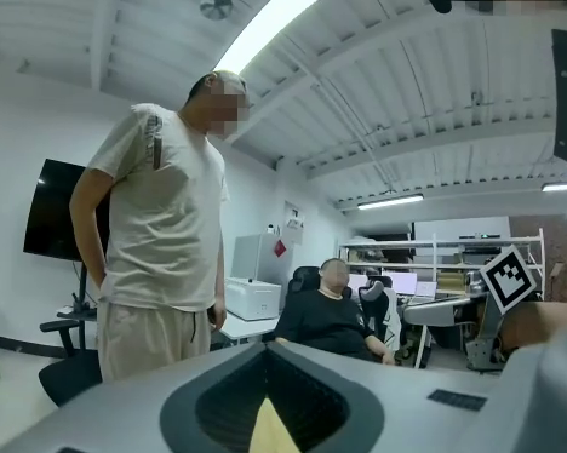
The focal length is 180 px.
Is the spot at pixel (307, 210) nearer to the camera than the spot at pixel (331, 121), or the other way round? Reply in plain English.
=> Of the two, the spot at pixel (331, 121) and the spot at pixel (307, 210), the one nearest the camera is the spot at pixel (331, 121).
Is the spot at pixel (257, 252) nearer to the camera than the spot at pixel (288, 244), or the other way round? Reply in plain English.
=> Of the two, the spot at pixel (288, 244) and the spot at pixel (257, 252), the one nearest the camera is the spot at pixel (257, 252).
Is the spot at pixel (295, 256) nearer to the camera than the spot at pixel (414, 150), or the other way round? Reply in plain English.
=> Of the two, the spot at pixel (414, 150) and the spot at pixel (295, 256), the one nearest the camera is the spot at pixel (414, 150).
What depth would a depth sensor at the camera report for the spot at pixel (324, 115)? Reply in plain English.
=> The picture puts the spot at pixel (324, 115) at a depth of 8.5 feet.
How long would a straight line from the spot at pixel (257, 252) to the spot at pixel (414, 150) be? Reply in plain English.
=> A straight line from the spot at pixel (257, 252) to the spot at pixel (414, 150) would be 9.5 feet long.
